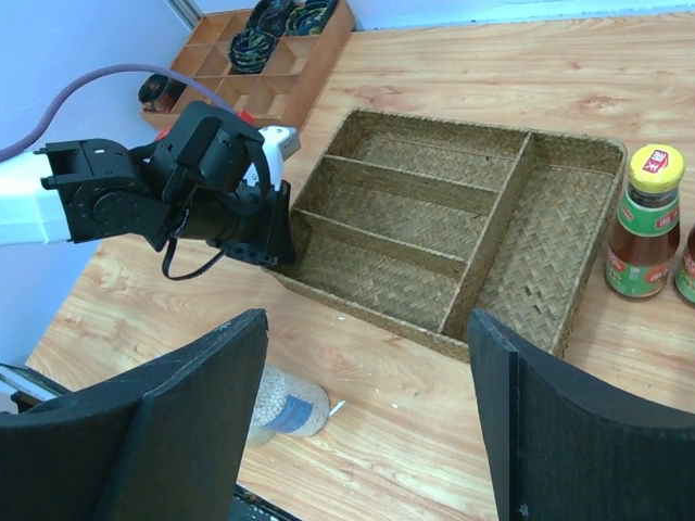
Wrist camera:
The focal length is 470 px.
Between point <661, 200> and the woven straw tray at <406, 223>, which is nearer the lens? Point <661, 200>
How far is point <266, 495> from where the picture was taken (cm)? Round it. 51 centimetres
How far is point <594, 232> from where the picture was taken (cm)? Round it. 43 centimetres
Distance from camera: which is greater, point <110, 372> or point <494, 195>? Point <110, 372>
Looking at this photo, what's the depth of point <646, 91> (cm)? Round it. 52 centimetres
Let me know the depth of point <592, 337>. In cm, please. Round it. 43 centimetres
